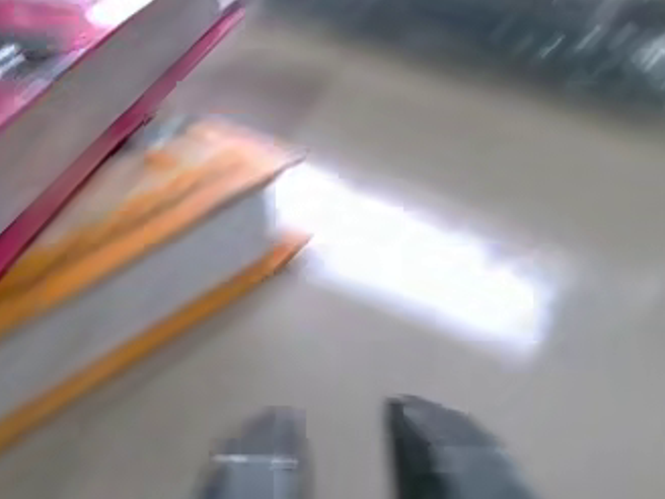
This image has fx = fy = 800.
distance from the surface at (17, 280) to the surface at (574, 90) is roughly 20.2 centimeters
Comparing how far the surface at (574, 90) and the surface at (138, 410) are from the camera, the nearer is the surface at (138, 410).
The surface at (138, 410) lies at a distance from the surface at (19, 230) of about 4.8 centimeters.
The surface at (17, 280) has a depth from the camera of 16.4 centimeters.
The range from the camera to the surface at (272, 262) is 20.1 centimeters.
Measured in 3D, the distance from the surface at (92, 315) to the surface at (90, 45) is 6.7 centimeters.
